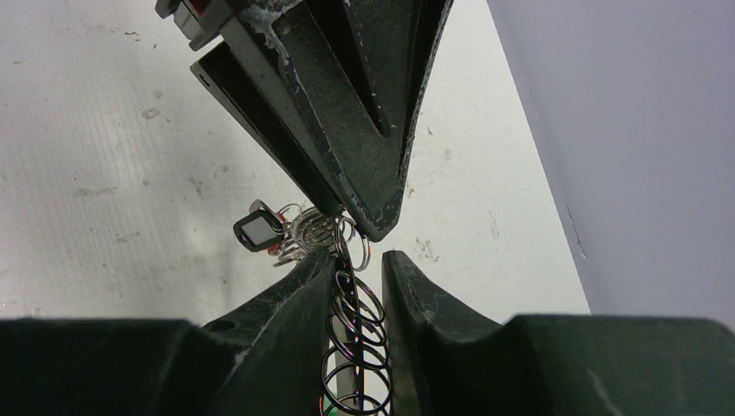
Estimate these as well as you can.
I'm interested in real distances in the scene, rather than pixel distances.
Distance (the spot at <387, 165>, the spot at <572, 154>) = 63.6cm
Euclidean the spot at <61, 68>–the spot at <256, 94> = 19.7cm
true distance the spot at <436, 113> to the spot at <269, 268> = 30.7cm
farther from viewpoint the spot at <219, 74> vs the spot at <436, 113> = The spot at <436, 113>
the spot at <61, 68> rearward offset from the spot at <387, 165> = 11.5cm
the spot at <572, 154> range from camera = 64.8cm
